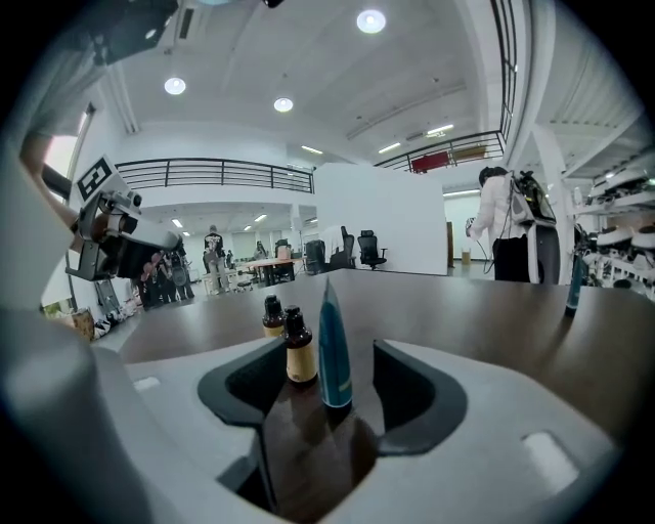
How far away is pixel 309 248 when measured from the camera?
455.4 cm

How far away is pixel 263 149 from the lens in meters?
4.150

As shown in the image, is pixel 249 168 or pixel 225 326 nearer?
pixel 225 326

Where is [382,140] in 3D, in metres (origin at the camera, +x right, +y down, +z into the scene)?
(2.536, -5.983, 6.047)

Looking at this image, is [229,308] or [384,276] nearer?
[229,308]

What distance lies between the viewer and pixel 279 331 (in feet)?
0.523

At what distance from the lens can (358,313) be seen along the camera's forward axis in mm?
292

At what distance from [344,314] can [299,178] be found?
5.904m

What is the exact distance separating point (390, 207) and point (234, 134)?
507.5cm

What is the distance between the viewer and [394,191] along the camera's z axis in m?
3.189

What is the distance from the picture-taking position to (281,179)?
15.223 feet

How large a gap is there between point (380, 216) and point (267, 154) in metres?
4.198

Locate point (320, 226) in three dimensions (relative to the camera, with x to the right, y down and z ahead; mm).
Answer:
(-292, -1247, 4984)

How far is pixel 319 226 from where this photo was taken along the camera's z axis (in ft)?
16.488

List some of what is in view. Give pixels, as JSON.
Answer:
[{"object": "teal tube-shaped bottle", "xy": [334, 343]}]

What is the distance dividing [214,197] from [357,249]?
3.993 m

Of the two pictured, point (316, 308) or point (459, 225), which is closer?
point (316, 308)

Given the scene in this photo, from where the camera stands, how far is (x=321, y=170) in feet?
15.020
